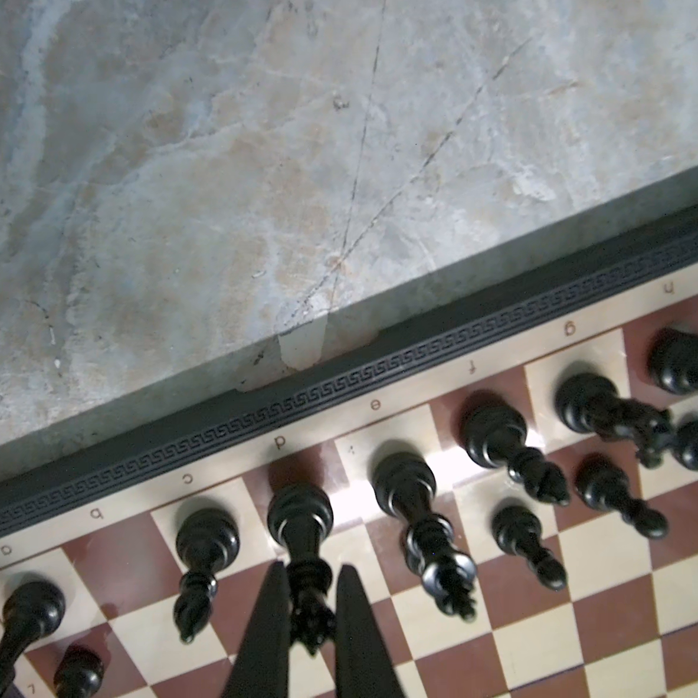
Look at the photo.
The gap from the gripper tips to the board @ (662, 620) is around 6.2 inches.
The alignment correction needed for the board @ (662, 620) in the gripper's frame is 5.5 inches to the right and 2.6 inches down.
